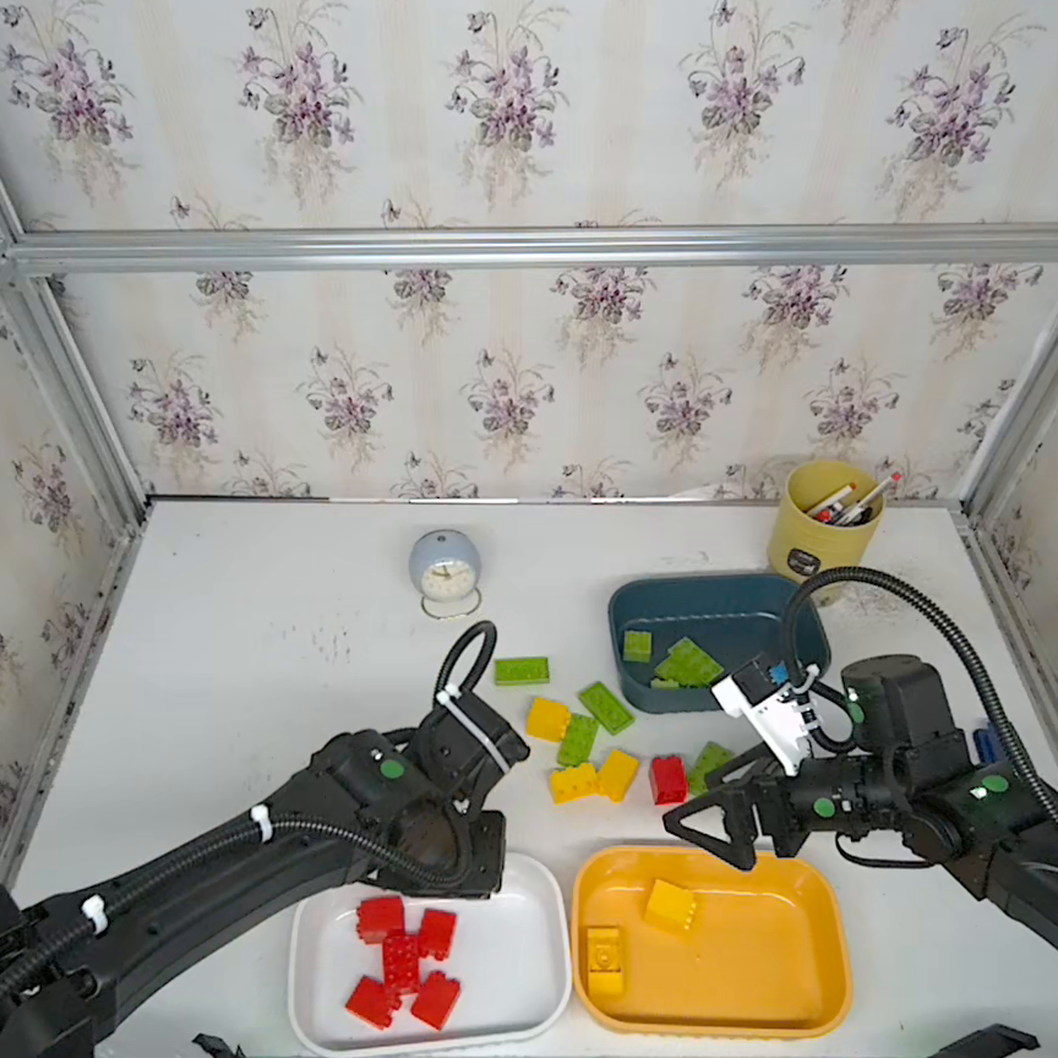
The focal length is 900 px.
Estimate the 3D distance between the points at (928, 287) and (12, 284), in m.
1.037
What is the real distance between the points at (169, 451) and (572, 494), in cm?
55.7
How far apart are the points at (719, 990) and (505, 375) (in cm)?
76.2
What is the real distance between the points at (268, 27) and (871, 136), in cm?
62.3
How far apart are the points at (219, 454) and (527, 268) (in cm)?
49.4
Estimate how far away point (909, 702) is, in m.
0.618
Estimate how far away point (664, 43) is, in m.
0.886
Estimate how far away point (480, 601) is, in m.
1.135
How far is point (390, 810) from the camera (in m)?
0.548
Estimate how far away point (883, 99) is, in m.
0.918
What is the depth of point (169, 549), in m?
1.188
